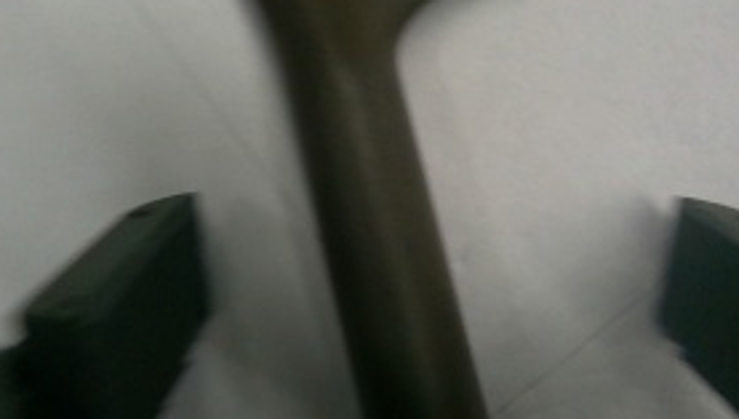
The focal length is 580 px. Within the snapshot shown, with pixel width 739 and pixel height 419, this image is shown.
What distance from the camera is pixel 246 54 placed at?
10.4cm

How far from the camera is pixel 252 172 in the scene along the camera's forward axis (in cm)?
10.4

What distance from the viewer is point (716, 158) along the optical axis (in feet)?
0.332

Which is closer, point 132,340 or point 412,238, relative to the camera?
point 132,340

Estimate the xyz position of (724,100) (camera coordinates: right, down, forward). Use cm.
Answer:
(6.3, -1.9, 10.1)

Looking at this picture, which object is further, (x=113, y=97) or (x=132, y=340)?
(x=113, y=97)

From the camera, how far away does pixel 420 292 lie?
0.094 m

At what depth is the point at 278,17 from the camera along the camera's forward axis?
0.100m

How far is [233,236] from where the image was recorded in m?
0.104

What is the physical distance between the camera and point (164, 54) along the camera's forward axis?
0.344 feet

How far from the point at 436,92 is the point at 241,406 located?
0.066 meters

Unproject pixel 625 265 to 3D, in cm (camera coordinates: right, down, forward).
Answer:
(4.5, 1.0, 10.1)

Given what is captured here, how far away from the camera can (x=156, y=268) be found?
73 millimetres

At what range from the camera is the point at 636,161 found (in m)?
0.102

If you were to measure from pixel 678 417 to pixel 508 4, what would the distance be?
7.9 centimetres

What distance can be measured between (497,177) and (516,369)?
3.4 centimetres

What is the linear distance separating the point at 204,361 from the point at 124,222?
3.4 centimetres

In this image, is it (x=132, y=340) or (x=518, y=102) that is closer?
(x=132, y=340)

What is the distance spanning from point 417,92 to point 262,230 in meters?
0.037

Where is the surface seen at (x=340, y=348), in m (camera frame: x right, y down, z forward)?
(-0.005, 0.024, 0.103)

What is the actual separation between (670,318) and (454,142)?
0.044 m
